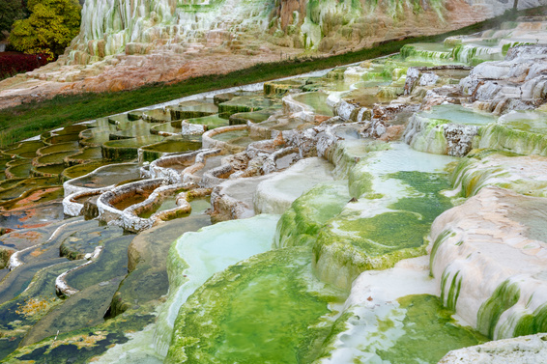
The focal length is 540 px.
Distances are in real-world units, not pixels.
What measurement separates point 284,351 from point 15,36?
32148mm

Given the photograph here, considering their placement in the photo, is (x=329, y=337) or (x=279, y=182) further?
(x=279, y=182)

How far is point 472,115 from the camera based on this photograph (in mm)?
6144

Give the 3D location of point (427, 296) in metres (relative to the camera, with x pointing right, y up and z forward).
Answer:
(0.83, -0.62, 2.87)

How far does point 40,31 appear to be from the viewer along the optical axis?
97.8ft

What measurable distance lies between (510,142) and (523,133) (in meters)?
0.14

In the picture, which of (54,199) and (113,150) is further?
(113,150)

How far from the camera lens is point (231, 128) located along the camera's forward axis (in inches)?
448

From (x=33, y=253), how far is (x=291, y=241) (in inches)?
165

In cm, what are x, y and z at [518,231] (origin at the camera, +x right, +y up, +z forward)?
(136, -27, 298)

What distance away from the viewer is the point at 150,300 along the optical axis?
4.22 m

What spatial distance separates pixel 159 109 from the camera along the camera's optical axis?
15.9 meters

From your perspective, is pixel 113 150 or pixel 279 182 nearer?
pixel 279 182

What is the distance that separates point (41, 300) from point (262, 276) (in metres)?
2.77

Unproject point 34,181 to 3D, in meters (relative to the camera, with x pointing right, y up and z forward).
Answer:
(-4.88, 0.02, 10.95)

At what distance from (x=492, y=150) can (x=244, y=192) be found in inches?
118

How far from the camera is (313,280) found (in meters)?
3.47

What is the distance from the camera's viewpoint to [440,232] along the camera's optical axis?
3.31 m

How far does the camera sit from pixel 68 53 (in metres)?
26.8

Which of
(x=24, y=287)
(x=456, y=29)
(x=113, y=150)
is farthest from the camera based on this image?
(x=456, y=29)

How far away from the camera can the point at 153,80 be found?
18959 mm

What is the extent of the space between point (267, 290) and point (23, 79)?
23244 mm

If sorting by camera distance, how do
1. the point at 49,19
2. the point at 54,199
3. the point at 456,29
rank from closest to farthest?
the point at 54,199 → the point at 456,29 → the point at 49,19
